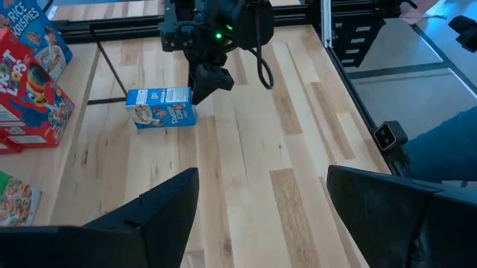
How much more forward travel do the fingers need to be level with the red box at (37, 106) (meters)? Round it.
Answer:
The red box at (37, 106): 0.17 meters.
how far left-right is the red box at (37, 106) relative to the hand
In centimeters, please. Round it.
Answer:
Probably 25 centimeters to the left.
